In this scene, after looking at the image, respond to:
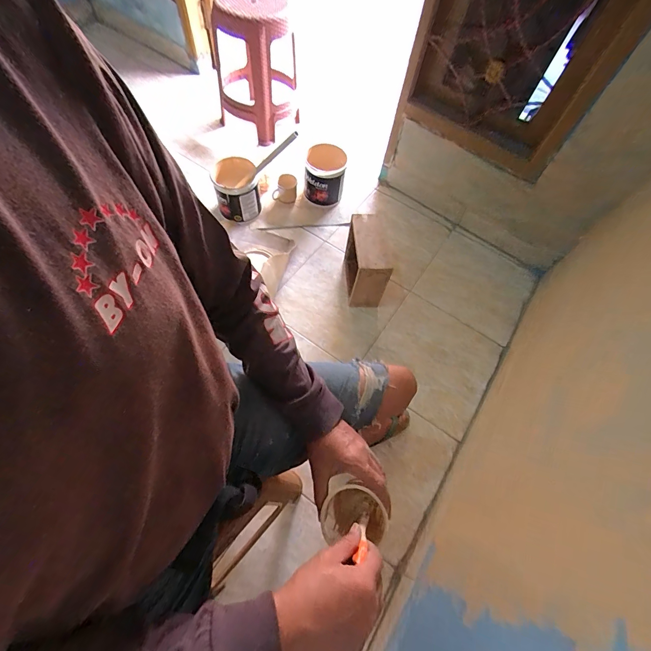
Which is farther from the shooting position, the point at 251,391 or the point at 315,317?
the point at 315,317

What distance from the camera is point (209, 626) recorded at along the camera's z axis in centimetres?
29.8

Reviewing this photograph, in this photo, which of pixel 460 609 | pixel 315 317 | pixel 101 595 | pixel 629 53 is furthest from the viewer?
pixel 315 317

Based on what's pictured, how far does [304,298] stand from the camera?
1264 mm

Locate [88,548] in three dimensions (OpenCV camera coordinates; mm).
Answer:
(-157, 148, 226)

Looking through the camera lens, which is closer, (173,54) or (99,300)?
(99,300)

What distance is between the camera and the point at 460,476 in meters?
0.978

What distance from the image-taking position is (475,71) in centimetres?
101.4

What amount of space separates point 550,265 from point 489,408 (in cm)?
64.8

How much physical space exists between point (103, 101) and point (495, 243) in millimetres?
1467

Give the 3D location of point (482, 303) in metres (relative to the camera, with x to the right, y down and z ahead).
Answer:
(0.594, -0.084, 1.289)

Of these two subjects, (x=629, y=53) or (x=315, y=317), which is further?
(x=315, y=317)

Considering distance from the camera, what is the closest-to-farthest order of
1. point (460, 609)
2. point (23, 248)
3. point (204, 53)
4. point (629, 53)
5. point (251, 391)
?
point (23, 248) → point (251, 391) → point (460, 609) → point (629, 53) → point (204, 53)

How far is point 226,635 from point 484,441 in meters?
0.955

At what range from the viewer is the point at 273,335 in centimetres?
45.5

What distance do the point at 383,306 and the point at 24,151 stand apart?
1137mm

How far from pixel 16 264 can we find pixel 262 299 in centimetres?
29.6

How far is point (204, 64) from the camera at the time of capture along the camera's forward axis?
1.773 meters

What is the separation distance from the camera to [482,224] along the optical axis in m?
1.395

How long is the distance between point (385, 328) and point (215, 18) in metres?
1.282

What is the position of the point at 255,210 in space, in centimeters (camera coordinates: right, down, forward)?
(-28.6, -46.7, 138.8)

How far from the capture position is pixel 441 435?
41.50 inches

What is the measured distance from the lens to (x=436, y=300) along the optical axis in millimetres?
1272
